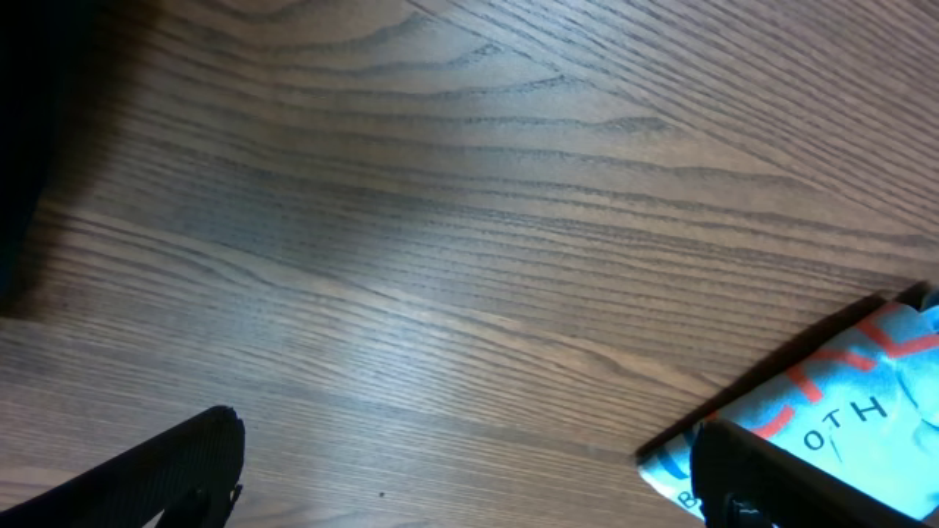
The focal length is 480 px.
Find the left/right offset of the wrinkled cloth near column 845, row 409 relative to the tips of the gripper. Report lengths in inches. 8.1 in to the right, roughly.
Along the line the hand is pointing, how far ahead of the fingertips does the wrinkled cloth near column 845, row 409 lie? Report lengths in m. Roughly 0.127 m.
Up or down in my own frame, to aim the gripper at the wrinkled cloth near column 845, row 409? You'd move down.
